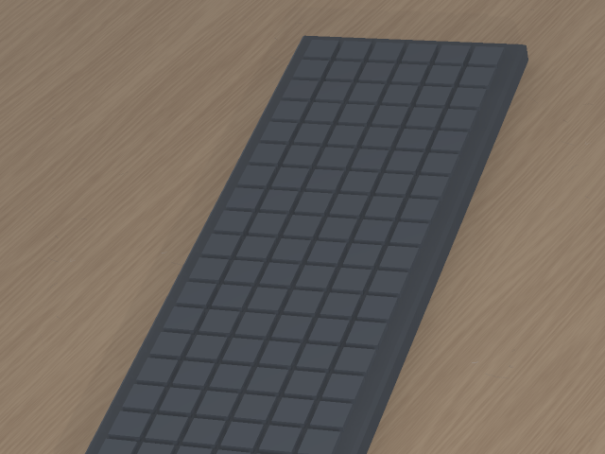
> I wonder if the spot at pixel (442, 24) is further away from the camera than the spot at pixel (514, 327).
yes
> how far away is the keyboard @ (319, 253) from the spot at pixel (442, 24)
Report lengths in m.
0.22
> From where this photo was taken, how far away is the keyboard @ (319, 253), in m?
1.31
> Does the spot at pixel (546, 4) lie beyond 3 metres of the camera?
no
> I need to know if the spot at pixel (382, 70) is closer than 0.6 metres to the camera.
no
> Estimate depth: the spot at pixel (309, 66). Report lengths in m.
1.44
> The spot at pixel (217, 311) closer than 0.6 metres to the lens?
no
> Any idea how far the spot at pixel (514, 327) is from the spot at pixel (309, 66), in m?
0.24
